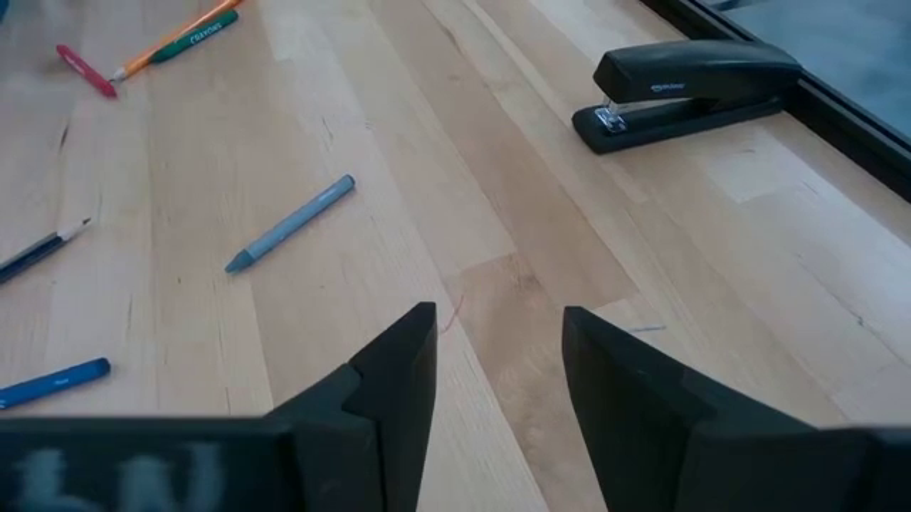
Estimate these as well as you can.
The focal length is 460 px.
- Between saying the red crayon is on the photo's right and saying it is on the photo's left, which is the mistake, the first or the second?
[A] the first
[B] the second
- [A]
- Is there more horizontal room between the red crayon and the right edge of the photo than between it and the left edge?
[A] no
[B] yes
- [B]
